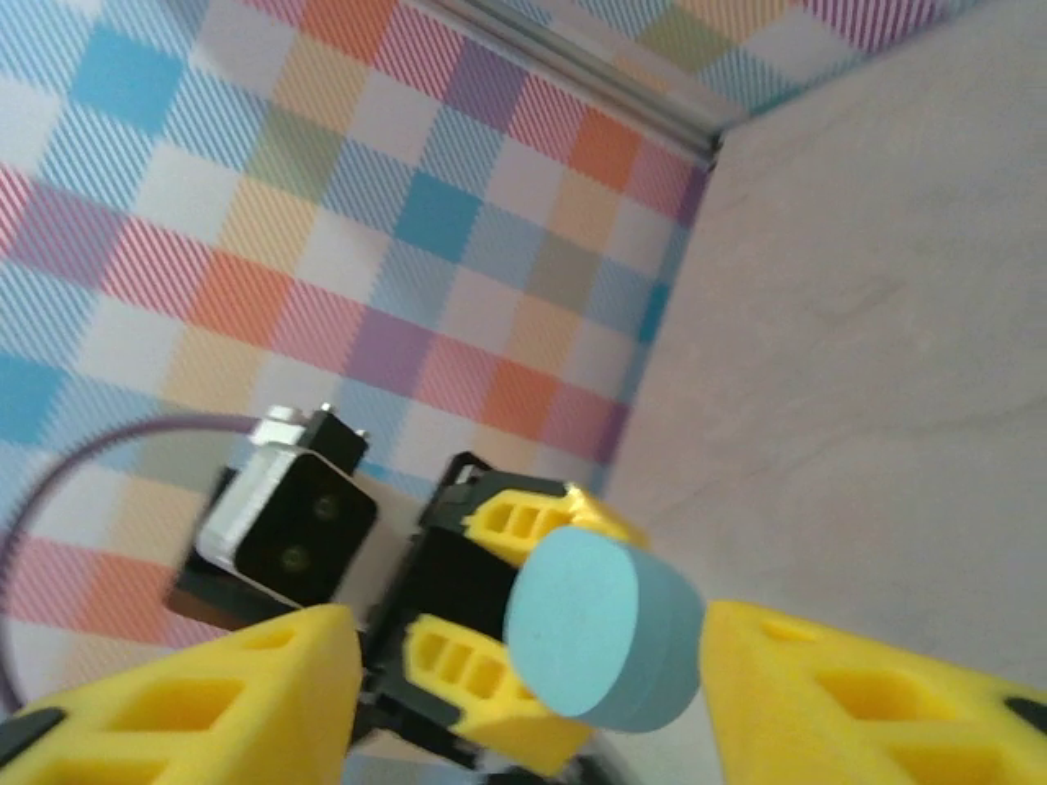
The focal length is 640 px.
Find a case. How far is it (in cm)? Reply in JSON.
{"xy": [597, 628], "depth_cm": 13.6}
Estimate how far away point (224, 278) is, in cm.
70.5
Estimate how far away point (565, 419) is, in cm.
84.8
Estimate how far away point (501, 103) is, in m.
0.796
